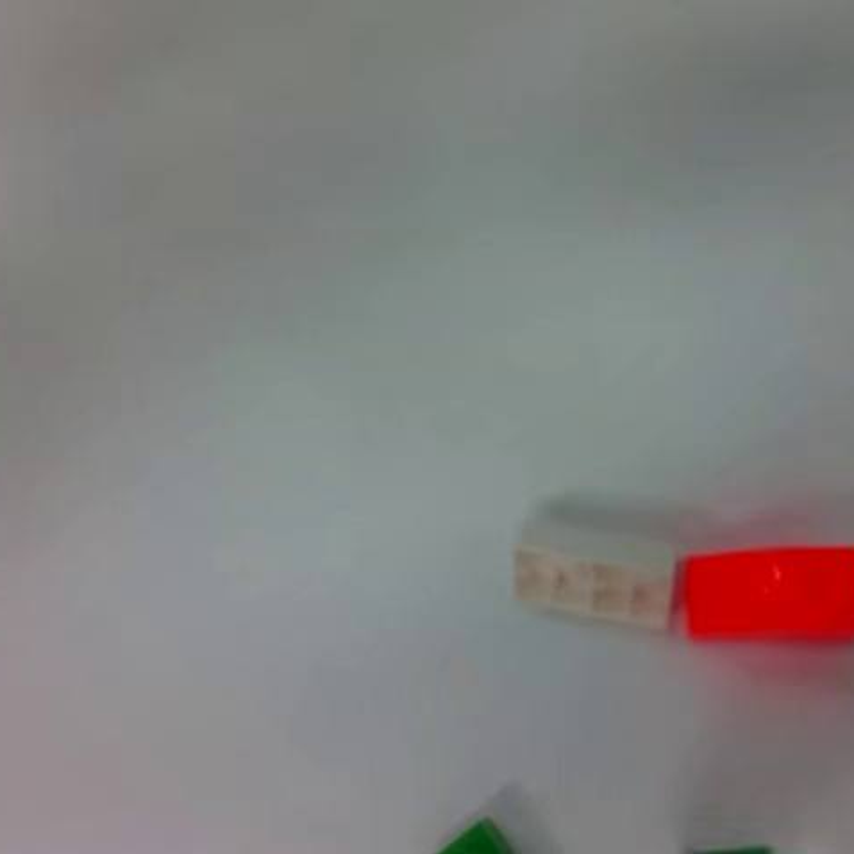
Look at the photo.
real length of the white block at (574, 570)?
Around 3.3 centimetres
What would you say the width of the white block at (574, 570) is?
Around 1.7 centimetres
